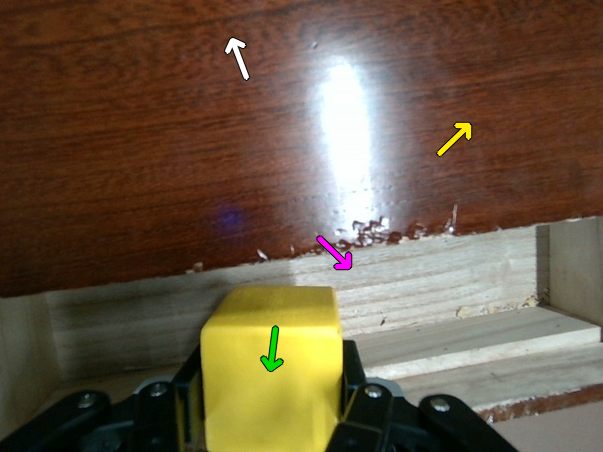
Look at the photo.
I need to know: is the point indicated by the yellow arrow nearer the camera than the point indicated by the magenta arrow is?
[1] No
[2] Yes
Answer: [2] Yes
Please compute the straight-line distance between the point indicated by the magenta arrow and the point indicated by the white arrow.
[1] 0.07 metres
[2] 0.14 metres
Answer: [2] 0.14 metres
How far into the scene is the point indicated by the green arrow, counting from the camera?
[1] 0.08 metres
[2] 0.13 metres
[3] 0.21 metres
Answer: [2] 0.13 metres
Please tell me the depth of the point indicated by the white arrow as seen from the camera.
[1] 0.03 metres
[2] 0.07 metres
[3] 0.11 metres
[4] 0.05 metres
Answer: [3] 0.11 metres
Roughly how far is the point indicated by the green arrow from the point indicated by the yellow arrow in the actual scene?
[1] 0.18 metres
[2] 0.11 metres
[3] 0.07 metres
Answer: [2] 0.11 metres
